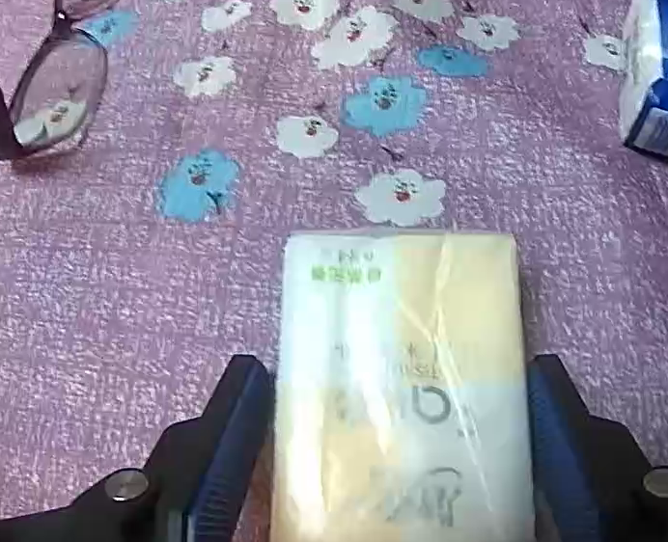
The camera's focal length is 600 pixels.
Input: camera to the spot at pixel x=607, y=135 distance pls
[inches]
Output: 5.9 inches
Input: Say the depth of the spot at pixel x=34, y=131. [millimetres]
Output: 169 millimetres
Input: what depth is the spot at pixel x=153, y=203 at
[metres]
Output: 0.155 metres
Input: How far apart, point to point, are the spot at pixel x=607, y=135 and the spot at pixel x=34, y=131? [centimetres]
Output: 17.4 centimetres
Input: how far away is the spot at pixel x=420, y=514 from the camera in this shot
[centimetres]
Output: 10.0 centimetres
